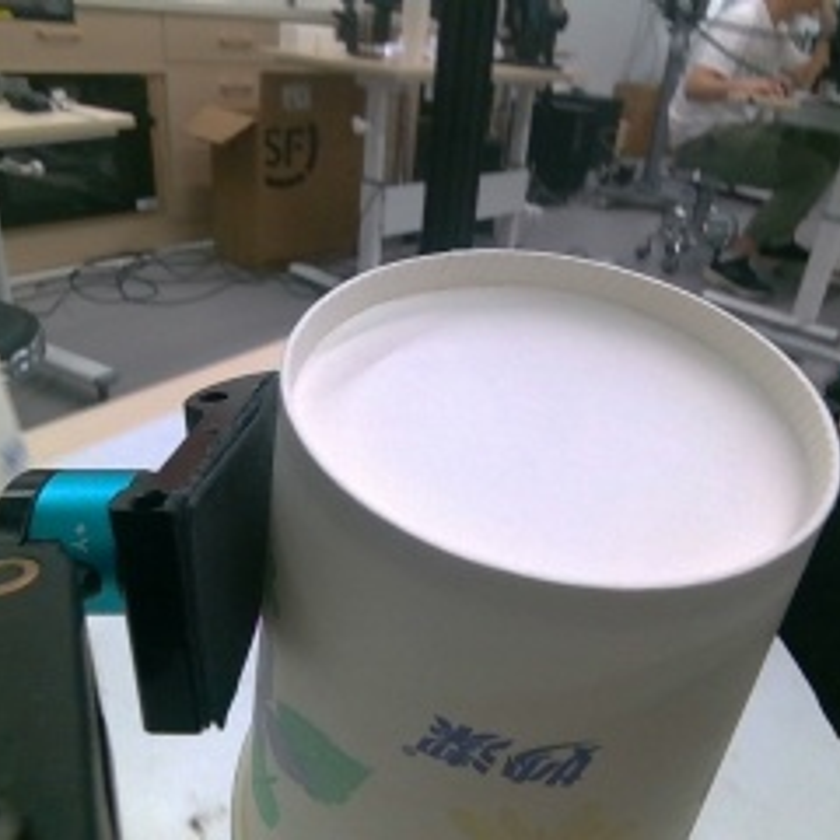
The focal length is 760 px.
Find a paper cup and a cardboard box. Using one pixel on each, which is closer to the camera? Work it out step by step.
Paper cup: at (463, 596), depth ~ 6.7 cm
Cardboard box: at (288, 148), depth ~ 253.1 cm
Comparison: 6.7 < 253.1
Closer to the camera: paper cup
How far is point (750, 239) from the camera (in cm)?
297.2
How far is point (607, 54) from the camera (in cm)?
459.5
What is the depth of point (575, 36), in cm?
434.5
